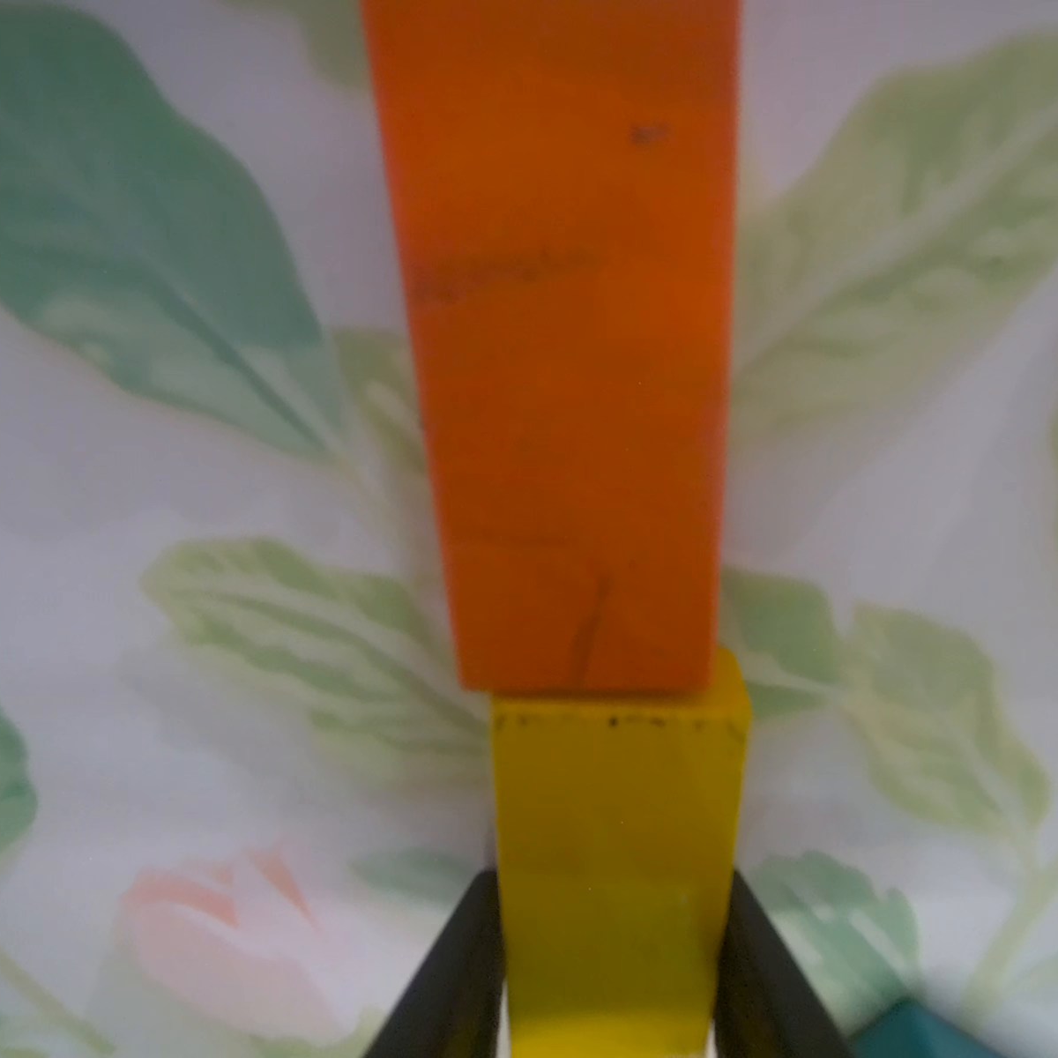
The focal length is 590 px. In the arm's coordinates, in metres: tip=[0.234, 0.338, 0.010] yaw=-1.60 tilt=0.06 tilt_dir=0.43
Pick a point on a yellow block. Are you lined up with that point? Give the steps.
Yellow block: pixel (619, 826)
Where the gripper would land: (613, 879)
Offset right in the picture ≈ 0.001 m
Offset up in the picture ≈ 0.025 m
Picture right, in the arm's axes = (cos(yaw), sin(yaw)) = (cos(-1.60), sin(-1.60)) = (-0.029, -1.000)
Picture up, in the arm's axes = (-sin(yaw), cos(yaw)) = (1.000, -0.029)
Move = offset right × picture right + offset up × picture up = 0.001 × (-0.029, -1.000) + 0.025 × (1.000, -0.029) = (0.025, -0.002) m
Target = tip + move = (0.234, 0.338) + (0.025, -0.002) = (0.259, 0.336) m
Length of the move = √(0.025² + (-0.002)²) = 0.025 m
Lined up (within 0.02 m)? 0.025 ≥ 0.02, so no
